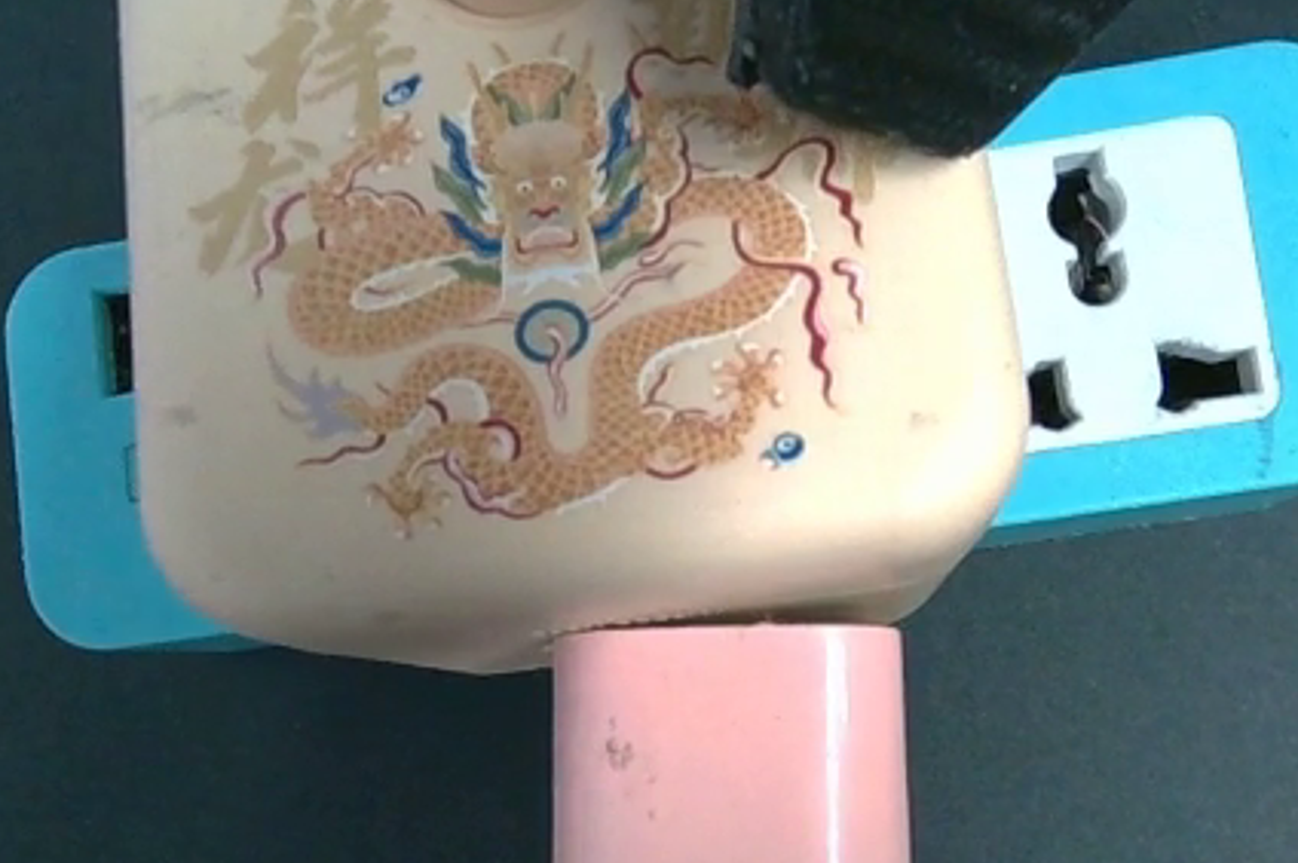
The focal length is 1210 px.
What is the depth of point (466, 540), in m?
0.067
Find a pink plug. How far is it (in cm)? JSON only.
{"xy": [733, 852], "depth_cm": 7.6}
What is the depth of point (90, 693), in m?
0.170
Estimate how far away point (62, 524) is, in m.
0.132
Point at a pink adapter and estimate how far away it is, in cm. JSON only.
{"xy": [561, 359], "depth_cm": 6.8}
